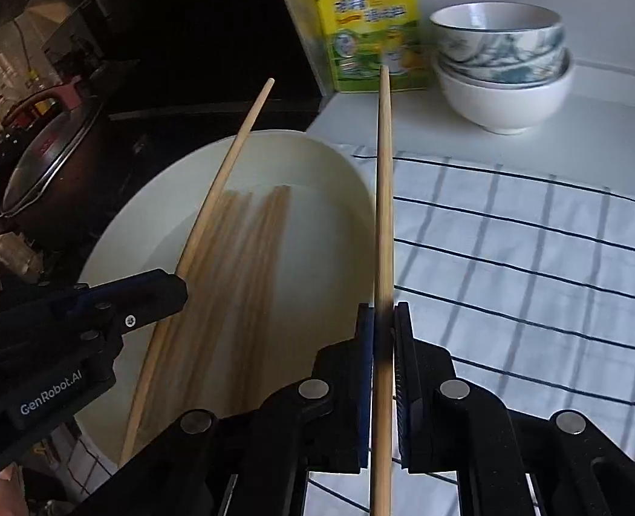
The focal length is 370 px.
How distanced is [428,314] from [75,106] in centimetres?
46.2

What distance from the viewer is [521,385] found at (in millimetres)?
203

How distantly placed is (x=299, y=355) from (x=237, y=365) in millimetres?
49

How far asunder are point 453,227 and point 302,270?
12.5 cm

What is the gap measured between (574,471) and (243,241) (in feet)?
1.002

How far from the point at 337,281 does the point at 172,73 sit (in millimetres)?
498

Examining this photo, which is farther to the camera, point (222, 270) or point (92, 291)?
point (222, 270)

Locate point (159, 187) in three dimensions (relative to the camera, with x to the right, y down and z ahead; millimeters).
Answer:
(-161, -67, 349)

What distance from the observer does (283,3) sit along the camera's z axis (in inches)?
13.51

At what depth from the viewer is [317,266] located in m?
0.283

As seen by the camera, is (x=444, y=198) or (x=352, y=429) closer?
(x=352, y=429)

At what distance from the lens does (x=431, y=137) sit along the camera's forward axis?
14.12 inches

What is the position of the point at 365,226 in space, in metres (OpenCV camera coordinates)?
(0.037, -0.024, 0.283)

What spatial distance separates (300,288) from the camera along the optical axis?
0.911ft

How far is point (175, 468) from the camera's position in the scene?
62mm

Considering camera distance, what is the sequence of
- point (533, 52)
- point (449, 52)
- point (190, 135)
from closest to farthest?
point (533, 52) < point (449, 52) < point (190, 135)

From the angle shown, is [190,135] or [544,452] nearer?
[544,452]

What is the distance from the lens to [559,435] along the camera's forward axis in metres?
0.058

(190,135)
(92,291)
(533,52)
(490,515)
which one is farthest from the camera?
(190,135)

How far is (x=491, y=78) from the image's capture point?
0.826ft

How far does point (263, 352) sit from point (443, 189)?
19.6 cm

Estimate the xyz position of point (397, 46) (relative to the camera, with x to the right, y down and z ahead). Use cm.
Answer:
(8.5, -24.6, 37.7)

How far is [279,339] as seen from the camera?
0.261 metres
